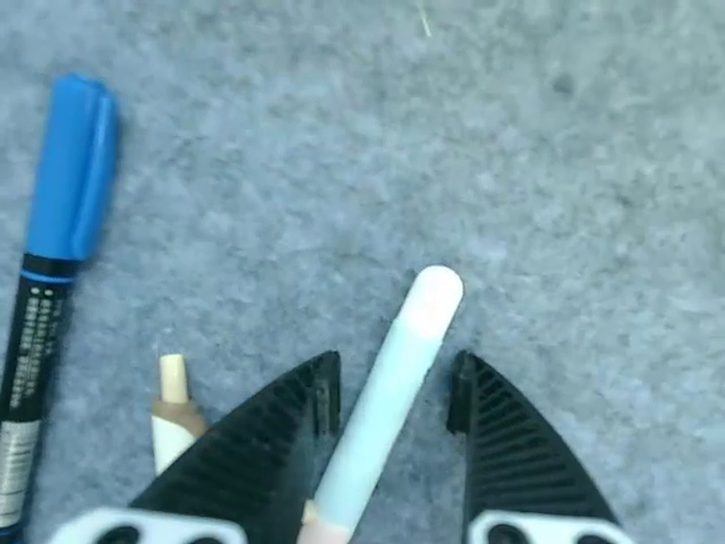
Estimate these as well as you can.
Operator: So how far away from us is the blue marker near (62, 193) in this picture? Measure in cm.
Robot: 11.4 cm from the camera.
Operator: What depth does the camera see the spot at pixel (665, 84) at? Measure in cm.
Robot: 11.3 cm from the camera.
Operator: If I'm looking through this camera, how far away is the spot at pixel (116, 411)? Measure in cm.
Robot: The depth is 12.9 cm.
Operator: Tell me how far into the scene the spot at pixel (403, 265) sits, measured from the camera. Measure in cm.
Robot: Its depth is about 12.0 cm.
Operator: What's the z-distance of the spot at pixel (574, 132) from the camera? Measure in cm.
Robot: The spot at pixel (574, 132) sits about 11.5 cm away.
